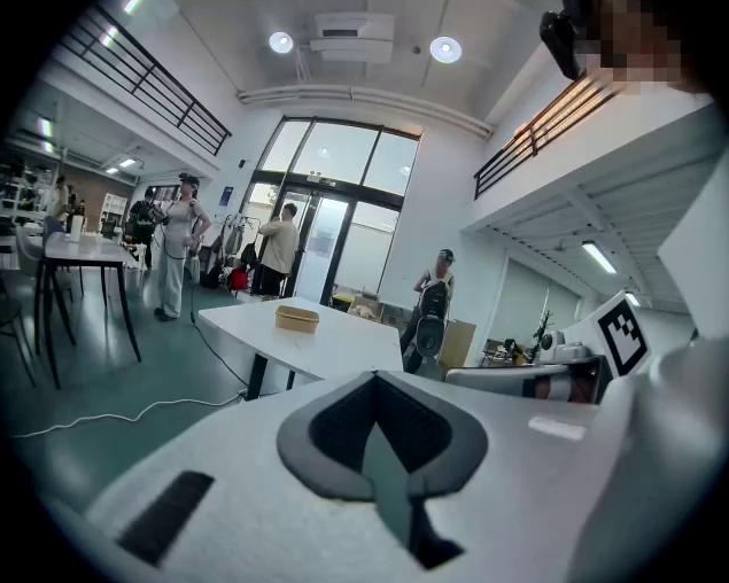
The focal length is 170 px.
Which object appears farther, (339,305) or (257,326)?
(339,305)

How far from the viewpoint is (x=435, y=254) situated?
2955 mm

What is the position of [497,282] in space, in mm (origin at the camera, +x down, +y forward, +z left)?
(-166, 2910, -2619)

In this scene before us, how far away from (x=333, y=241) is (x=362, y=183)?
1.333 metres

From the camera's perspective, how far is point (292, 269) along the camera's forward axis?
3.291 m

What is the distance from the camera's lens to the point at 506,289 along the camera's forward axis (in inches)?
115.60

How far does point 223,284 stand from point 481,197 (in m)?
4.832

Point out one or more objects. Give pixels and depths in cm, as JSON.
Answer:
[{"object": "container", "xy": [297, 319], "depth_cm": 57.8}, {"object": "table", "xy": [342, 351], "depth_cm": 54.6}]

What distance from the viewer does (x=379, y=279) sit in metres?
3.245

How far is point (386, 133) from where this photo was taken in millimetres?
3070

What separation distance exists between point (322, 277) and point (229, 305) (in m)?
1.708

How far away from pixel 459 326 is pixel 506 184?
242.5 cm

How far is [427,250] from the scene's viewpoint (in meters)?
2.970

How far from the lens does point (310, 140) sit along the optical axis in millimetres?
3185

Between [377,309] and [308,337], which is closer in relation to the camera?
[308,337]

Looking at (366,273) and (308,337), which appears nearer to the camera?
(308,337)

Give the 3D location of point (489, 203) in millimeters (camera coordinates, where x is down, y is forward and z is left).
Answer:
(-1272, 2014, -1804)

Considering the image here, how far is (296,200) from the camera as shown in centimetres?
326.5
